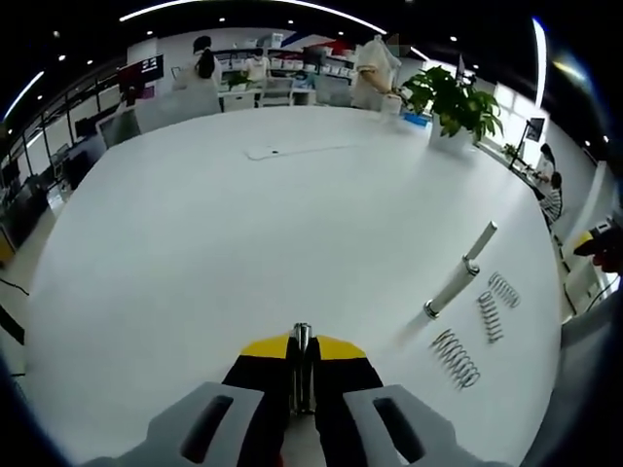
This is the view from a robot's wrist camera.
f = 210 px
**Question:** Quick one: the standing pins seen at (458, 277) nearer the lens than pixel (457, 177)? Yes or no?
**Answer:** Yes

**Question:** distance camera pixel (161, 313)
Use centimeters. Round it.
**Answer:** That's 12 centimeters.

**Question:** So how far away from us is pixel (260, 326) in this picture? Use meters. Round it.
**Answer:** I'd estimate 0.13 meters.

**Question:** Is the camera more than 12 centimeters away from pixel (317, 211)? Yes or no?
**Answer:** Yes

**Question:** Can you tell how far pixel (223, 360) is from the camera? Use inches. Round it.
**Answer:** The camera is 4 inches from pixel (223, 360).

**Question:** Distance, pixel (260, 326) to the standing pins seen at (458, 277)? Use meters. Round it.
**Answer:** I'd say 0.14 meters.

